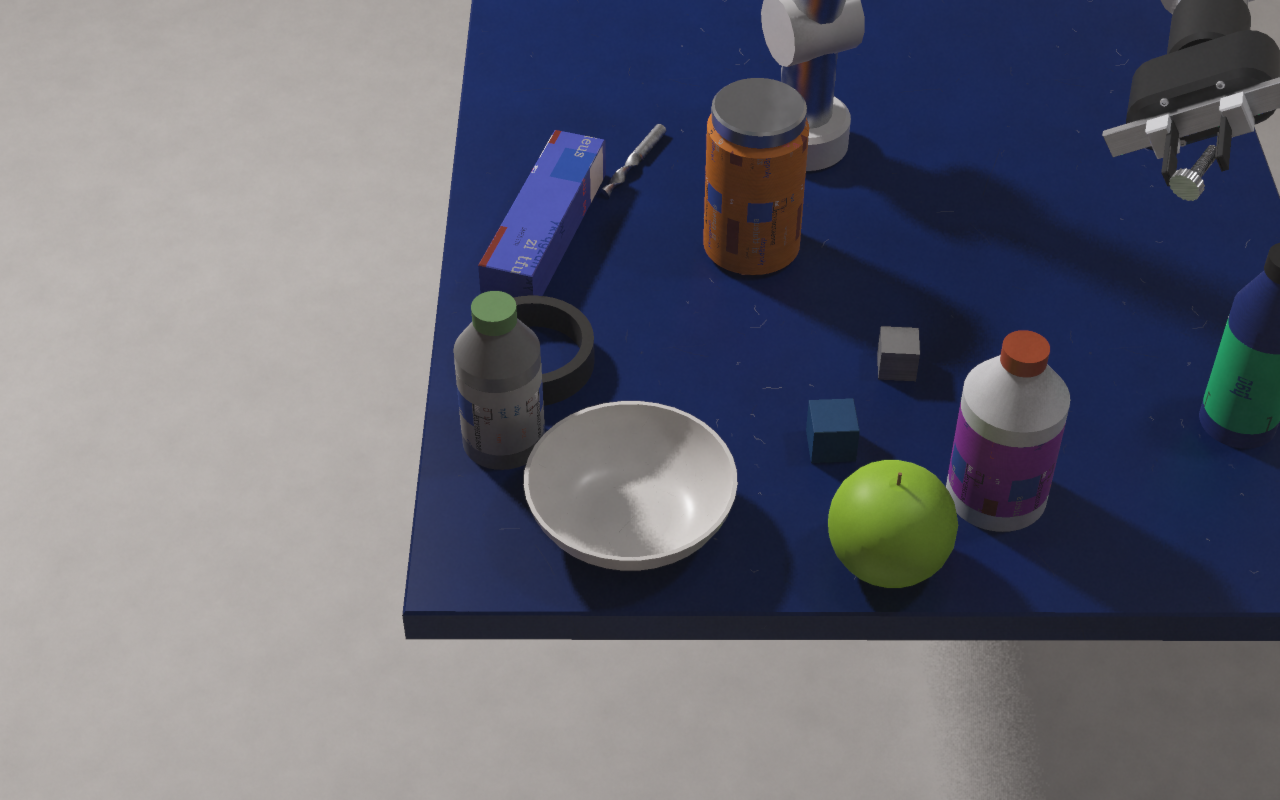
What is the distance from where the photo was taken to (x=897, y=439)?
1.339 m

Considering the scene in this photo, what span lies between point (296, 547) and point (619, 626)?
1282 mm

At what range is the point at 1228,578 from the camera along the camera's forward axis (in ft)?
4.106

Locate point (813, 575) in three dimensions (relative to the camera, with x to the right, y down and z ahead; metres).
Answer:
(0.115, 0.117, 1.253)

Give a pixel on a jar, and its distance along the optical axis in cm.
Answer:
(755, 176), 138.2 cm

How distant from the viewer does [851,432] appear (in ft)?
4.273

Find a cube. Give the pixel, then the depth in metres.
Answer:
(832,430), 1.302 metres

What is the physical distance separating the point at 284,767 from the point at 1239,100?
4.873ft

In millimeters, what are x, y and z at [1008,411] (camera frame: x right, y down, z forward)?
(236, 7, 1208)

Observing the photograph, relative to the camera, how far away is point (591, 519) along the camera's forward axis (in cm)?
128.2

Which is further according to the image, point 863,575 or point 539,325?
point 539,325

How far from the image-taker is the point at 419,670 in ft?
7.581

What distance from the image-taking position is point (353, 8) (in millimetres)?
3297

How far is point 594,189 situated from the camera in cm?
152.1

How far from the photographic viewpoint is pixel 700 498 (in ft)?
4.219

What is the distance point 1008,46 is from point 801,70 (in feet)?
0.894

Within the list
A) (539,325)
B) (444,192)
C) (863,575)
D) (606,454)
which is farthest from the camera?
(444,192)

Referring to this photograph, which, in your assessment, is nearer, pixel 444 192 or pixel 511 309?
pixel 511 309

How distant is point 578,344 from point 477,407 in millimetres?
148
